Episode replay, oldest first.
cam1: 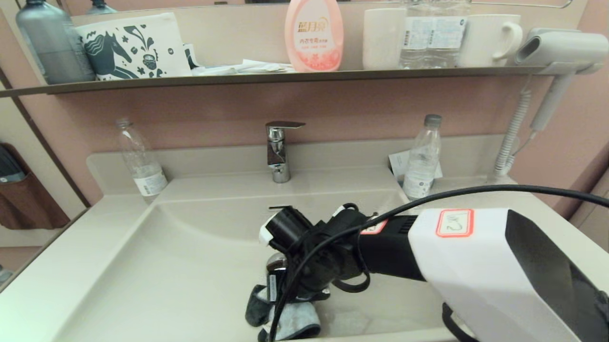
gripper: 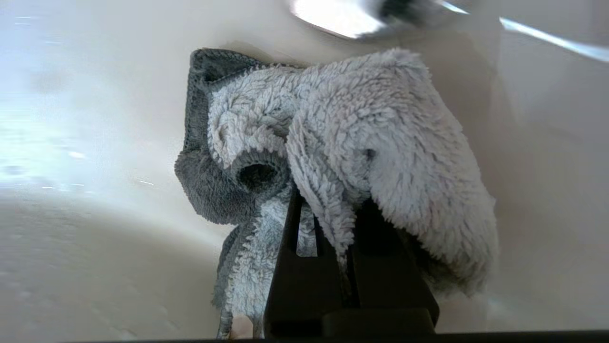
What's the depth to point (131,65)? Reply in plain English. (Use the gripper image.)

Estimated at 14 centimetres.

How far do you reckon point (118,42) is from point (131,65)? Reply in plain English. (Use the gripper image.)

About 1 centimetre apart.

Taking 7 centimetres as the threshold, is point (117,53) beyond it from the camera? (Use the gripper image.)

yes

